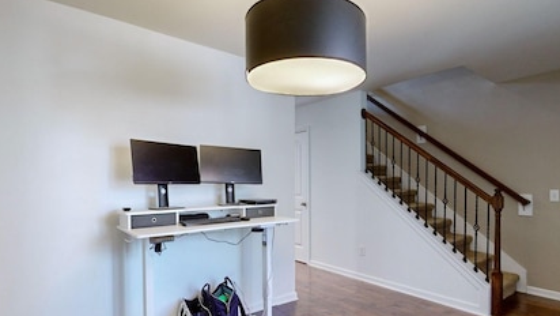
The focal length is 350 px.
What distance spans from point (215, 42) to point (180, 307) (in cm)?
214

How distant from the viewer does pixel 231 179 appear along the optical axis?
9.29 feet

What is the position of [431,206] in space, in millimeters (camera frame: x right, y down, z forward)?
(1921, 617, 4214)

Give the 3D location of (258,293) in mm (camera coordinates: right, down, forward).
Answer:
(-189, 1284, 3194)

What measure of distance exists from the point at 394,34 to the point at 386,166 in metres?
2.29

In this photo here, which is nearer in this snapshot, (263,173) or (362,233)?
(263,173)

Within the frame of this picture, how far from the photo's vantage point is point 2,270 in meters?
2.11

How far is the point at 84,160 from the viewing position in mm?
2415

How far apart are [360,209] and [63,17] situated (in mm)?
3348

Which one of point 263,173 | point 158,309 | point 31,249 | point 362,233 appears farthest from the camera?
point 362,233

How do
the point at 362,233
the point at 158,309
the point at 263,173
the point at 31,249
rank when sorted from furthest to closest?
the point at 362,233, the point at 263,173, the point at 158,309, the point at 31,249

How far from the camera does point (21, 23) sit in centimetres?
229

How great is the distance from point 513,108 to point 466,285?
2.05 meters

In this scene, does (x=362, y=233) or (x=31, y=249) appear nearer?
(x=31, y=249)

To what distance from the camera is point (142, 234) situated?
2073 millimetres

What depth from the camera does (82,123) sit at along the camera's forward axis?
2430 millimetres

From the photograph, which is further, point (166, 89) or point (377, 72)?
point (377, 72)

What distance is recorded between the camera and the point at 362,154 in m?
4.23

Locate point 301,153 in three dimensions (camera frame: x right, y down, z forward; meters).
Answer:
(0.32, -0.05, 5.04)

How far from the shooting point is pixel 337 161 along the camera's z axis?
14.6ft

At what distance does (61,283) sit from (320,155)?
3.25 meters

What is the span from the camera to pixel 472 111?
4.06m

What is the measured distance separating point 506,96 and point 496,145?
55 centimetres
